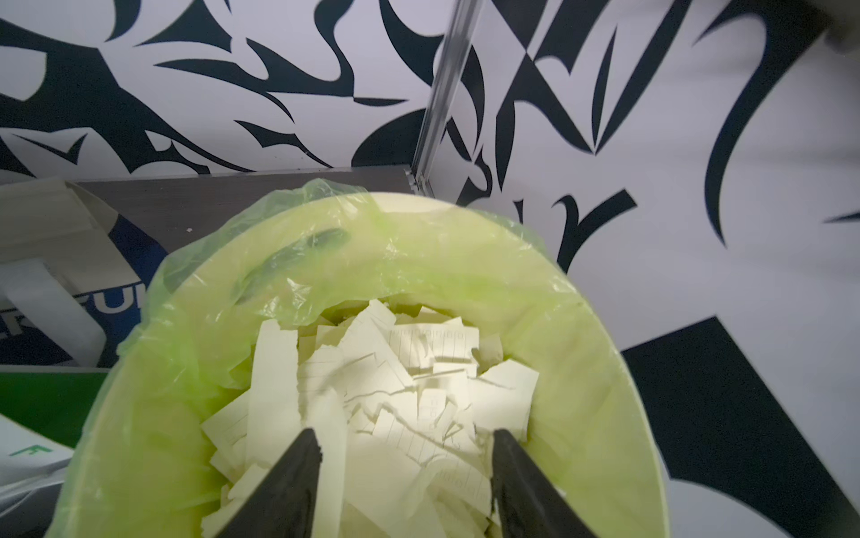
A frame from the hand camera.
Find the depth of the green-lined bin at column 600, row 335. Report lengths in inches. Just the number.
7.1

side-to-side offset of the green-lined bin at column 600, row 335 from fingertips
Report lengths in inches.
right 4.4

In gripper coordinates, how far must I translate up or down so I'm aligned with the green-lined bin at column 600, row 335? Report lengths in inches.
down 1.0

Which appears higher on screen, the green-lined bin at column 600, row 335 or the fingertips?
the green-lined bin at column 600, row 335

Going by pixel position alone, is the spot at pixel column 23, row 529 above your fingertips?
no

